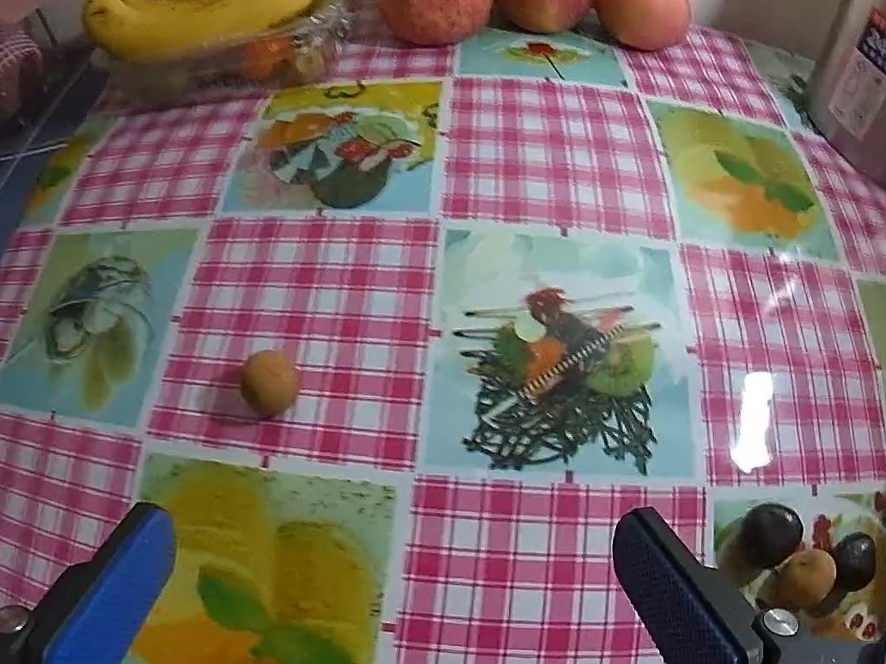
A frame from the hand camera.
(1) Turn this picture upside down. Is the small brown fruit at (270, 381) then on the left or right of the plums?
Solution: Right
(2) Suppose the camera were aimed squarely at the small brown fruit at (270, 381). Which way, right or left, should it pan to center the plums?
Solution: Right
(3) Which has less clearance from the photo's top edge, the plums or the small brown fruit at (270, 381)?
Solution: The small brown fruit
